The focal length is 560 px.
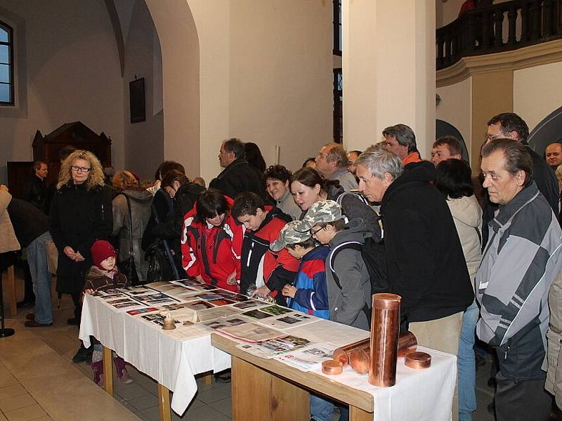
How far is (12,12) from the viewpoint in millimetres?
12625

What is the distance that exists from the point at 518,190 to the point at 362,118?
3.36 meters

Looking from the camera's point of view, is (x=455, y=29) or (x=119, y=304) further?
(x=455, y=29)

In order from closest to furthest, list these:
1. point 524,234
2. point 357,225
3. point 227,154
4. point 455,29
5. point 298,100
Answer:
point 524,234, point 357,225, point 227,154, point 298,100, point 455,29

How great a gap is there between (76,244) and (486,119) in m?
8.14

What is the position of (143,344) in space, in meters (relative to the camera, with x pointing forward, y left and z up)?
(3.21, 0.79, -0.77)

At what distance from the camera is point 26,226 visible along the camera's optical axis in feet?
19.5

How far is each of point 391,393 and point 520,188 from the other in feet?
3.75

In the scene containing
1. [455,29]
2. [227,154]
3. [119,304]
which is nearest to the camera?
[119,304]

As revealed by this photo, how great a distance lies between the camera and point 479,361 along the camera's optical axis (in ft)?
15.2

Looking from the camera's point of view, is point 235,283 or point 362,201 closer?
point 362,201

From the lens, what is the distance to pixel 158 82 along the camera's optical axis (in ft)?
41.0

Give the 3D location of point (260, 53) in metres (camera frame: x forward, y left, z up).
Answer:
(7.54, 0.27, 2.12)

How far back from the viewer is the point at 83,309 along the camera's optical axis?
395cm

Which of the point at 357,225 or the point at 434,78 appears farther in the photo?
the point at 434,78

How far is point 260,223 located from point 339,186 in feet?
3.04

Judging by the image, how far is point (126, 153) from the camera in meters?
14.0

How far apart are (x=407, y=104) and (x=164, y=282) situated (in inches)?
110

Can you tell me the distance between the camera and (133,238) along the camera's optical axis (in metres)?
5.57

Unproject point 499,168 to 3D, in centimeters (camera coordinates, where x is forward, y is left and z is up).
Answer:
(255, -100, 19)

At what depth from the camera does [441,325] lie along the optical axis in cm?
280

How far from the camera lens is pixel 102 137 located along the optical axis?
43.8 ft

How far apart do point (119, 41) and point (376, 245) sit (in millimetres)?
12506
